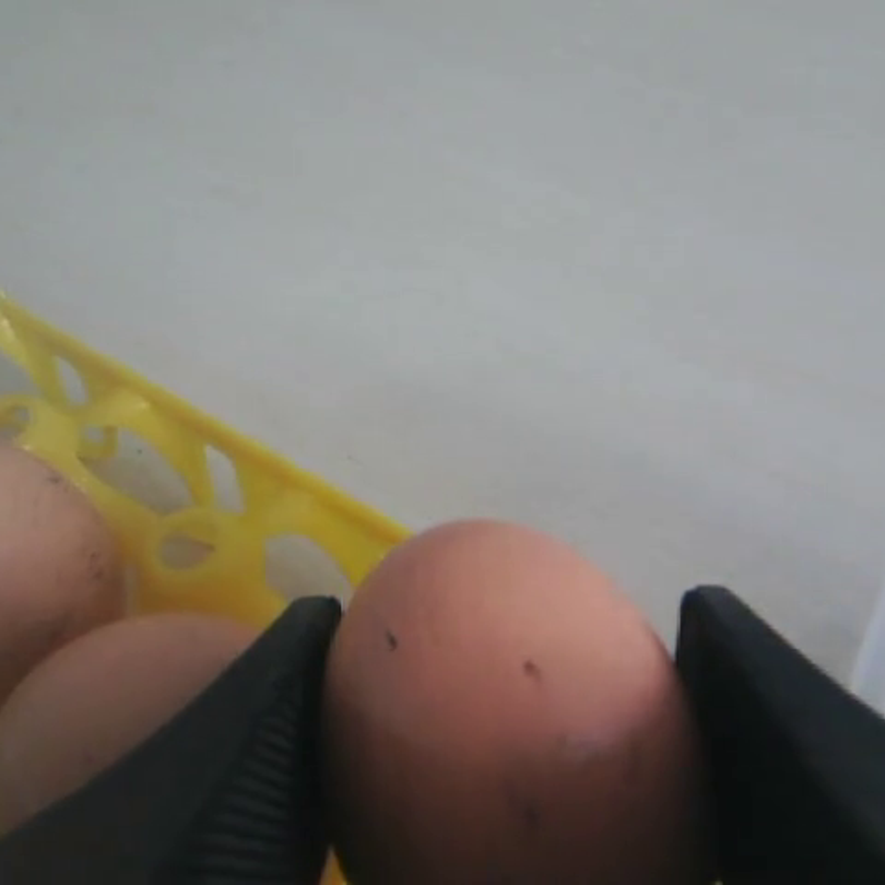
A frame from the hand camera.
(1) If I poke the yellow tray at (142, 461) on its left side, will it slide toward the centre of the photo?
1) yes
2) no
Solution: 1) yes
(2) Which side, right or left, should the arm veer to avoid clipping the yellow tray at (142, 461)?
1) right
2) left
Solution: 1) right
